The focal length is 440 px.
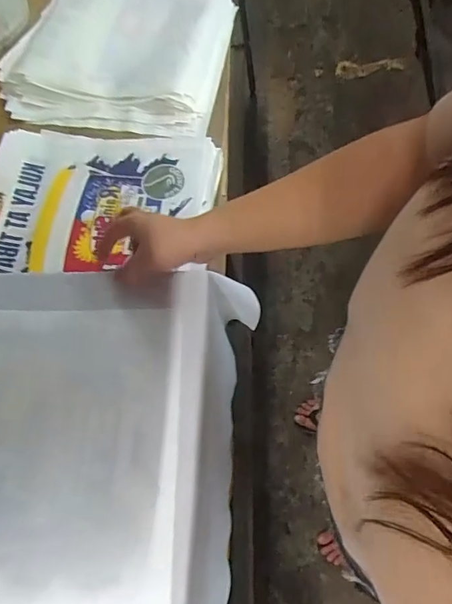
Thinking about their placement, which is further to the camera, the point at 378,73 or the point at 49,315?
the point at 378,73

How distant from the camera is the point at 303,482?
1245mm

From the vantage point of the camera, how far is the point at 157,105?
34.47 inches

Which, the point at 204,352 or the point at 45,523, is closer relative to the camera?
the point at 45,523

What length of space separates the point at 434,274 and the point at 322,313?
4.260ft

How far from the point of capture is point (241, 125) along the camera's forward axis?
1734 mm

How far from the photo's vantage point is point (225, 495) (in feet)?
1.883

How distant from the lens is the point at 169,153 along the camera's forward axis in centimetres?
81.0

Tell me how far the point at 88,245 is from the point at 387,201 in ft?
1.683

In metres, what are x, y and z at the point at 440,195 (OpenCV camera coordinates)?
(0.108, -0.053, 0.216)

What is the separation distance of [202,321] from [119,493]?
0.674 feet

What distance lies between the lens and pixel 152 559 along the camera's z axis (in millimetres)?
397

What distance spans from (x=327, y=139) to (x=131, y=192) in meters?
1.392

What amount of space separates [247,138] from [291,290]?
63.3 centimetres

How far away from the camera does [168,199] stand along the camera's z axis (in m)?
0.773

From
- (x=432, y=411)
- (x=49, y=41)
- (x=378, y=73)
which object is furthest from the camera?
(x=378, y=73)

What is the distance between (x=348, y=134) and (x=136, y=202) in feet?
5.142

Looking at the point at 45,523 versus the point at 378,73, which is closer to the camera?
the point at 45,523

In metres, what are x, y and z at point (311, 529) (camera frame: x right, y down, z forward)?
(0.256, 0.678, 1.210)

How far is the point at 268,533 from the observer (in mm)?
1201

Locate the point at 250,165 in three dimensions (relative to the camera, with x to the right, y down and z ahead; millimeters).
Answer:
(102, -494, 1697)

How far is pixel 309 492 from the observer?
123.7 centimetres

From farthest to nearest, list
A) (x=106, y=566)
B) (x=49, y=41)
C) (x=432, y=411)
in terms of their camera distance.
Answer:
(x=49, y=41) → (x=106, y=566) → (x=432, y=411)
